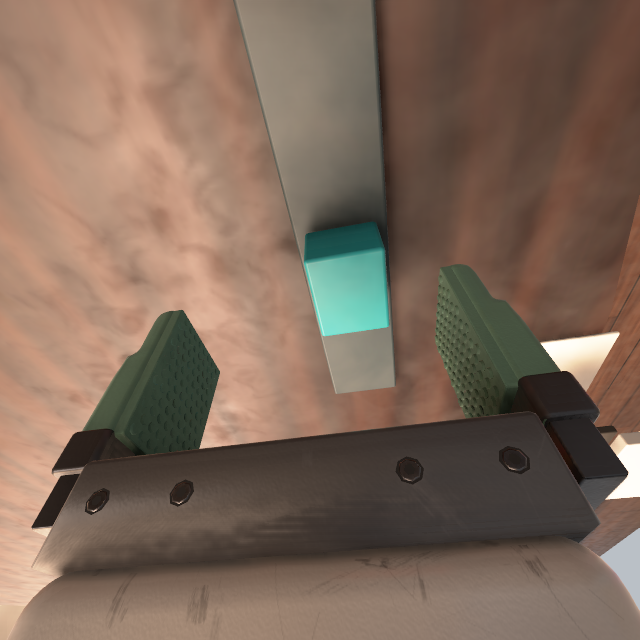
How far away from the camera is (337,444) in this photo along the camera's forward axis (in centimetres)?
6.4

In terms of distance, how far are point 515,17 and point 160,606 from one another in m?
0.202

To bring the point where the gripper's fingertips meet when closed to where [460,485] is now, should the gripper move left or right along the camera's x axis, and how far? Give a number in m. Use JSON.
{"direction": "right", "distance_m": 0.025}

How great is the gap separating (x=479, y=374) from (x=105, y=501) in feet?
0.300

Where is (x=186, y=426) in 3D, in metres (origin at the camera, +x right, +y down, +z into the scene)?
(-0.047, 0.037, 0.115)

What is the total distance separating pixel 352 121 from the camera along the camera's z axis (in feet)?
0.460

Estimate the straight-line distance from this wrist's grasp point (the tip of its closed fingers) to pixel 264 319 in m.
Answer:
0.099

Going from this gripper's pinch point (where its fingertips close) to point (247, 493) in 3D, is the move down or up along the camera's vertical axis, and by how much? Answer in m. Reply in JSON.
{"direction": "down", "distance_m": 0.030}

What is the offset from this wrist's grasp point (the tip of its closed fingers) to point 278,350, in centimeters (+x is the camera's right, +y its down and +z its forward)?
(-2.9, 2.0, 11.2)

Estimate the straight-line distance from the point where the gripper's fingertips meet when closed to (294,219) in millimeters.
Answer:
67

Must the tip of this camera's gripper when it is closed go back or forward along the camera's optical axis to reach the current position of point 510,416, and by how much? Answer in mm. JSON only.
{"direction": "back", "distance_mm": 69}

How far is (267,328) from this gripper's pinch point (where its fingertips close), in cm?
10.4

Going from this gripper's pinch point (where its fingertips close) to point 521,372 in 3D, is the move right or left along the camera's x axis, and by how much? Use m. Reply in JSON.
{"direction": "right", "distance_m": 0.048}

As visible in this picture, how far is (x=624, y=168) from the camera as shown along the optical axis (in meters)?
0.162

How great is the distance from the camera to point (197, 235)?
0.182 meters

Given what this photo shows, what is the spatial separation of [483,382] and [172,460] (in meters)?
0.079

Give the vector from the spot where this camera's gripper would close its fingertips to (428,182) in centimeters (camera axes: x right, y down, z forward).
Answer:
(5.7, -7.2, 3.4)

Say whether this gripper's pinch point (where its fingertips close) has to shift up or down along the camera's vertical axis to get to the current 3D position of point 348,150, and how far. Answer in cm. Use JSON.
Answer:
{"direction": "up", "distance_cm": 7.9}

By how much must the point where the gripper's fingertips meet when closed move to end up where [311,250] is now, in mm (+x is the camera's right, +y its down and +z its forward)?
(-2, -36, 26)

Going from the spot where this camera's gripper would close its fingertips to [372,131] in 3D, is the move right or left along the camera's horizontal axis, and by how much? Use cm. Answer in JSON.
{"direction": "right", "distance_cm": 2.5}
